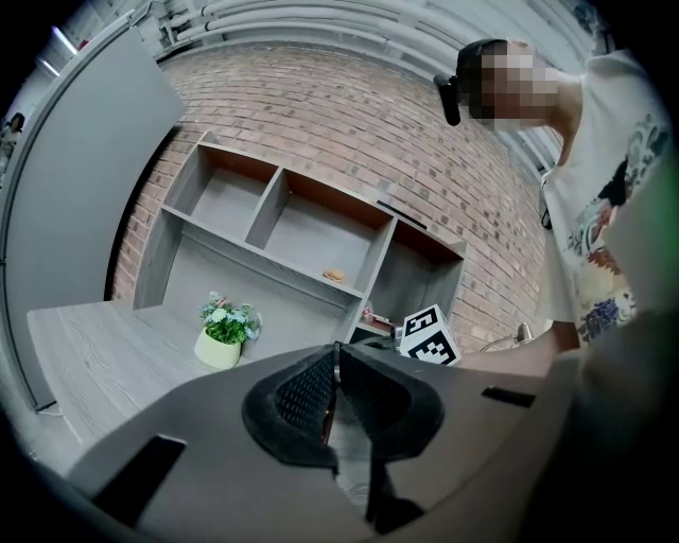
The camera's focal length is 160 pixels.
Comparing the spot at pixel (423, 162) and the spot at pixel (195, 229), the smaller distance from the camera belongs to the spot at pixel (195, 229).
In terms of distance to the camera, between the spot at pixel (470, 234) and the spot at pixel (295, 280) the larger belongs to the spot at pixel (470, 234).
Measured from the camera, the spot at pixel (349, 133) is 20.3 inches away.
The spot at pixel (352, 235) has a depth from the camera of 19.3 inches.
The Euclidean distance from the spot at pixel (195, 229) to the spot at pixel (423, 162) measures 34.9 inches.
